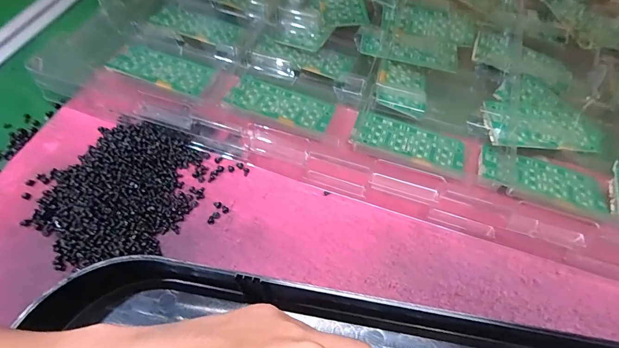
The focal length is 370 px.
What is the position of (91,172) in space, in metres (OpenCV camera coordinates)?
(-0.165, -0.001, 0.283)

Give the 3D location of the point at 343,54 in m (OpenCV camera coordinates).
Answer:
(0.035, -0.121, 0.378)

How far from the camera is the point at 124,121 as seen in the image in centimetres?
32.0

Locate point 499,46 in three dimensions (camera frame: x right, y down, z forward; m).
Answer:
(0.190, -0.128, 0.373)

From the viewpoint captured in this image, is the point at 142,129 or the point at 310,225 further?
the point at 142,129

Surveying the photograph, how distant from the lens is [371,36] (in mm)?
356

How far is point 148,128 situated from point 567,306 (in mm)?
346

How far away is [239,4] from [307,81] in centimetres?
13.1

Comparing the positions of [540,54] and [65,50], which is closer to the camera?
[65,50]

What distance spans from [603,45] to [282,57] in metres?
0.32

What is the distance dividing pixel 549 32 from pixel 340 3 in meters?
0.22

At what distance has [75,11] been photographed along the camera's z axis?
0.41m

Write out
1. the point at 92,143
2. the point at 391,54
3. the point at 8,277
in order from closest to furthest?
1. the point at 8,277
2. the point at 92,143
3. the point at 391,54

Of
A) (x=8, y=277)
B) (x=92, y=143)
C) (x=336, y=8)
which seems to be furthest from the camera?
(x=336, y=8)

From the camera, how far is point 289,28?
37.9cm

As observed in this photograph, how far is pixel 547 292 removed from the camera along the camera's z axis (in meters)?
0.26

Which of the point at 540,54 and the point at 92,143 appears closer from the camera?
the point at 92,143

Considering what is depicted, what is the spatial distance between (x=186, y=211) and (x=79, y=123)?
0.13 metres

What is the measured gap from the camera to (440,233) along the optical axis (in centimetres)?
28.2

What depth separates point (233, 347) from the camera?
0.15 metres

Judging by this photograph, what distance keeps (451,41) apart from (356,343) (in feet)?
1.04

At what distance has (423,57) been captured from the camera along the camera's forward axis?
1.172 ft

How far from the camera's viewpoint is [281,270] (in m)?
0.26
